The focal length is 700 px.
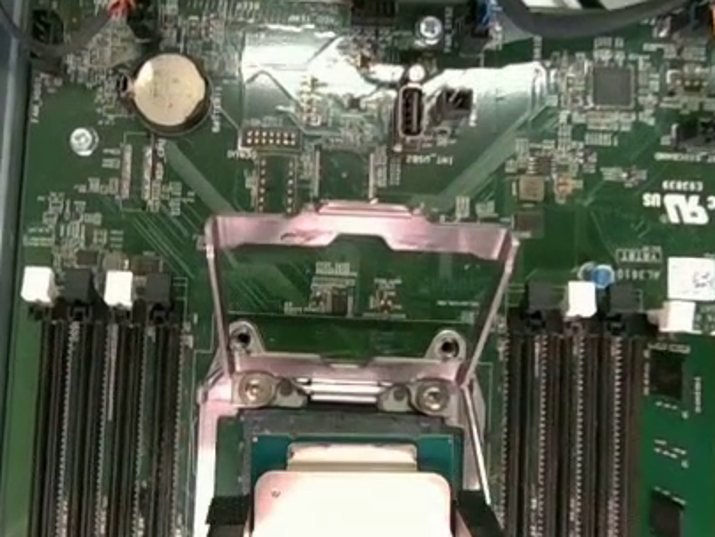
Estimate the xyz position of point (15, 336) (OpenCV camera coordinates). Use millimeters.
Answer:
(-91, 18, 182)

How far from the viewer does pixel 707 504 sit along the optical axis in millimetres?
165

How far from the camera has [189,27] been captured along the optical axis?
0.191 m

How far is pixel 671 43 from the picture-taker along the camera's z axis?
7.86 inches

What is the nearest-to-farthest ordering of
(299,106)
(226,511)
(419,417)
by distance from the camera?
(226,511) < (419,417) < (299,106)

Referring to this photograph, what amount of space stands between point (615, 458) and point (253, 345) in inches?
3.89

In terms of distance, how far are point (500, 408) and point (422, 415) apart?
2.9cm

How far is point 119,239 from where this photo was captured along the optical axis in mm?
187

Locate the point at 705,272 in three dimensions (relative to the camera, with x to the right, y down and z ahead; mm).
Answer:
(95, 1, 197)

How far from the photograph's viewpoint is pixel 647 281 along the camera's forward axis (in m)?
0.197

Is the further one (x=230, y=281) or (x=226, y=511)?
(x=230, y=281)

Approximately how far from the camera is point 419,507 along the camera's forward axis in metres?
0.152

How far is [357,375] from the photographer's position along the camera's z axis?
183mm

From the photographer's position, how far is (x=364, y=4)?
0.624 ft

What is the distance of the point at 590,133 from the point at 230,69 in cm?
10.1

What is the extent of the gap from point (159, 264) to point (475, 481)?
4.03 inches

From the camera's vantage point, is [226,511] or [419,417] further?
[419,417]

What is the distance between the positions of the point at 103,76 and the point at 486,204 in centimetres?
11.2

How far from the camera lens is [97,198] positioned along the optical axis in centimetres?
18.7

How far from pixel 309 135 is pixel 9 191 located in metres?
0.082

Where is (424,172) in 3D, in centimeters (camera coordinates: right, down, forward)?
(1.8, -2.7, 19.3)

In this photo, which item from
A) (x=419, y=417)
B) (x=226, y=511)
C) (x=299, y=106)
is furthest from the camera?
(x=299, y=106)
